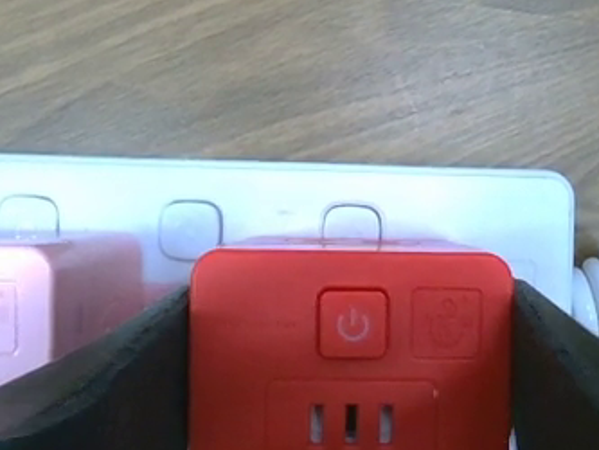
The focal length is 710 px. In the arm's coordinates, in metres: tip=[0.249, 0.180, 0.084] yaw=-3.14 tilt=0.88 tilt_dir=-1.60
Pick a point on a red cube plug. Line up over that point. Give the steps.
Red cube plug: pixel (351, 366)
Where the gripper would land: (352, 302)
Gap right in the picture ~ 0.000 m
Gap up in the picture ~ -0.009 m
Picture right, in the arm's axes = (cos(yaw), sin(yaw)) = (cos(-3.14), sin(-3.14)) = (-1.000, -0.002)
Picture up, in the arm's axes = (-sin(yaw), cos(yaw)) = (0.002, -1.000)
Move = gap right * picture right + gap up * picture up = 0.000 * (-1.000, -0.002) + (-0.009) * (0.002, -1.000) = (0.000, 0.009) m
Goal = tip + move = (0.249, 0.180) + (0.000, 0.009) = (0.249, 0.189) m
Length of the move = sqrt(0.000**2 + 0.009**2) = 0.009 m
Lined up to begin with (within 0.02 m)? 0.009 < 0.02, so yes
